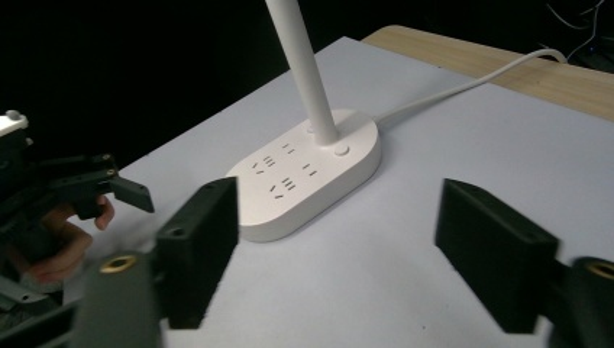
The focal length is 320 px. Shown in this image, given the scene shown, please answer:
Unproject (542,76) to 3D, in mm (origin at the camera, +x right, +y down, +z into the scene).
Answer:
(261, -108, 346)

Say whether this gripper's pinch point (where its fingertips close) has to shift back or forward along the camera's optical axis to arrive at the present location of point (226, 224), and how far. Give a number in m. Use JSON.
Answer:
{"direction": "back", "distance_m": 0.020}

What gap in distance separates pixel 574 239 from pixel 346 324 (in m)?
0.170

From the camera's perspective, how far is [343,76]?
0.463 m

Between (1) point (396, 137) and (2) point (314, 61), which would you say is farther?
(1) point (396, 137)

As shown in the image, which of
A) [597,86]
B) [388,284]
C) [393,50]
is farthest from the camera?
[393,50]

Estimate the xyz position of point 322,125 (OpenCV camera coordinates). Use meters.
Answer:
(0.015, -0.046, 0.301)

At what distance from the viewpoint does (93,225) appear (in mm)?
398

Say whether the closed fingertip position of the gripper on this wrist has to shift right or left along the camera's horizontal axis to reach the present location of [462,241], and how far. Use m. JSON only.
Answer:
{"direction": "right", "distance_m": 0.035}

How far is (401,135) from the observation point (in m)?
0.341

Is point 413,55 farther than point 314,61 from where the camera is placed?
Yes

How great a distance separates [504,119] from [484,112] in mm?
22

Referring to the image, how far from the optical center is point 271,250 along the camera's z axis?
11.49 inches

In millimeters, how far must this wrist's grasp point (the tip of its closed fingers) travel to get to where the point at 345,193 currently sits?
195

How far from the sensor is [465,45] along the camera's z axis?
45.0cm

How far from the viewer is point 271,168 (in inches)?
12.65

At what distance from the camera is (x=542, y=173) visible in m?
0.259

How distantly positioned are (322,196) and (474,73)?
0.262m

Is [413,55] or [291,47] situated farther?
[413,55]

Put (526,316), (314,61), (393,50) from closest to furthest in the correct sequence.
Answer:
(526,316), (314,61), (393,50)

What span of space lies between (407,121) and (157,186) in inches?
12.85

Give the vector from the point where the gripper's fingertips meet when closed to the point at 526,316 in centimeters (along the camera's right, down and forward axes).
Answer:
(4.2, 2.6, -4.1)

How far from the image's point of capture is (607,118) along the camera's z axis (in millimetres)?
275

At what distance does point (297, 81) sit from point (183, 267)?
22.4 centimetres

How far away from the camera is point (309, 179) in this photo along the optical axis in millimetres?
296

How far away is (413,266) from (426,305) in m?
0.030

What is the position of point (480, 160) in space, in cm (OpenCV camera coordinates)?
(15.9, -1.2, 28.8)
